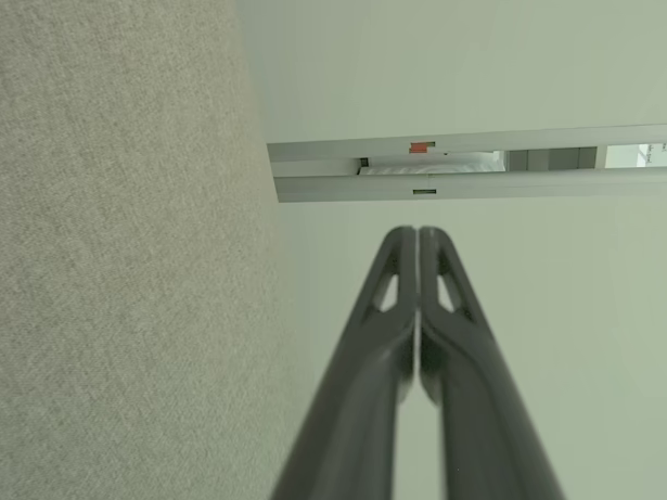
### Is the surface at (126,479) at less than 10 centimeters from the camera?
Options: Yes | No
No

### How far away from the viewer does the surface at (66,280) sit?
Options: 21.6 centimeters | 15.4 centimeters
21.6 centimeters

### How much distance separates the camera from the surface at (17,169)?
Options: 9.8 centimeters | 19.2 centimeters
19.2 centimeters

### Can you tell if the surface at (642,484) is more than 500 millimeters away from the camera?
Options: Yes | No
Yes

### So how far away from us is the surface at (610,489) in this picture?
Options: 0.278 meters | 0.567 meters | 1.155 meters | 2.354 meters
1.155 meters

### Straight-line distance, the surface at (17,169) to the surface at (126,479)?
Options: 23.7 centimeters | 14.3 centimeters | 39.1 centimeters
14.3 centimeters

